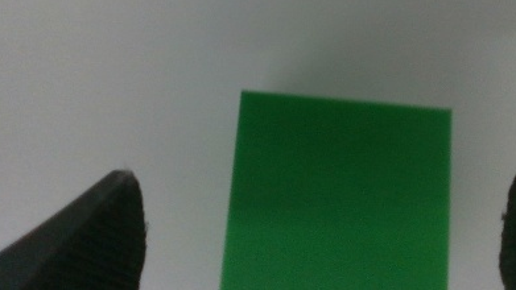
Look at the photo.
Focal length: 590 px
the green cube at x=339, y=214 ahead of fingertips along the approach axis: 1.5 centimeters
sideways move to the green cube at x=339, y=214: 0.5 centimeters to the right
